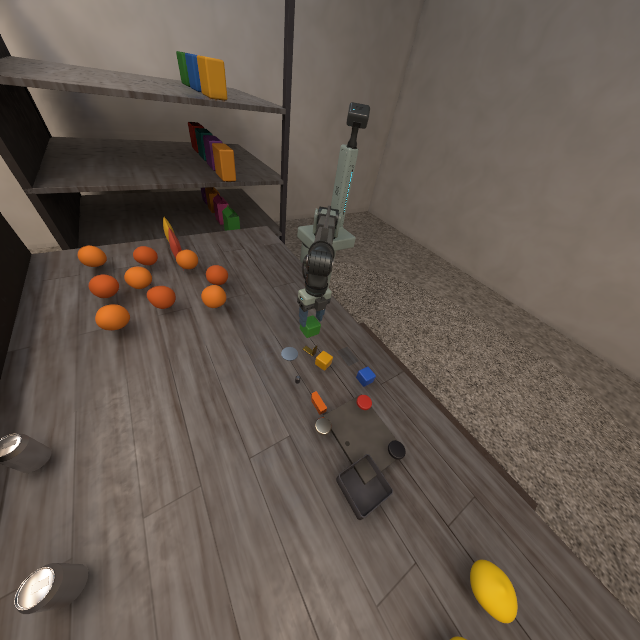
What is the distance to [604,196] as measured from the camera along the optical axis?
2237 millimetres

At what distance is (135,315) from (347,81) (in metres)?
3.760

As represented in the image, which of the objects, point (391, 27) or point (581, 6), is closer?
point (581, 6)

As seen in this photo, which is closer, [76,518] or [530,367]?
[76,518]

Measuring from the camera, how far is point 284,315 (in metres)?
1.229

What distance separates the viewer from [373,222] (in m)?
4.330

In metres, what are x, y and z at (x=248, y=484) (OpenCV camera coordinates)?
(-0.207, 0.477, 0.714)

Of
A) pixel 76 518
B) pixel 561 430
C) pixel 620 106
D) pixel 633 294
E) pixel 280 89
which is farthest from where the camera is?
pixel 280 89

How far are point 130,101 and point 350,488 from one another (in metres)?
3.459

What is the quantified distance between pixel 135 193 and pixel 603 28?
14.209 ft

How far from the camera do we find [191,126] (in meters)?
2.107

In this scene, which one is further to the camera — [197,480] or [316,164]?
[316,164]

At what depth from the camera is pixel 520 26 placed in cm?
236.9

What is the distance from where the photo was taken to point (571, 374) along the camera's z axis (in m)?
2.341

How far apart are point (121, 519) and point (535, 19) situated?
4.446m

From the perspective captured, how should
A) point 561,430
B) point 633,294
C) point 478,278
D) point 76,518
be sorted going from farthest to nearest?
point 478,278 → point 633,294 → point 561,430 → point 76,518

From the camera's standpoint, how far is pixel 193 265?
1.304m

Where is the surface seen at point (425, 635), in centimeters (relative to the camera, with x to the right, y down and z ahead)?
(23.9, 71.6, 55.9)

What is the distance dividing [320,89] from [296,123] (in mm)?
459

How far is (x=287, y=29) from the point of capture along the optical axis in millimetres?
1456

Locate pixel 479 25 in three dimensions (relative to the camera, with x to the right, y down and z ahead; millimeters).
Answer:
(1692, -3124, 2612)

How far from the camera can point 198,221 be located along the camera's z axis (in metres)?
2.260

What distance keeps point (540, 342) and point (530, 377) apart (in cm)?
63.5
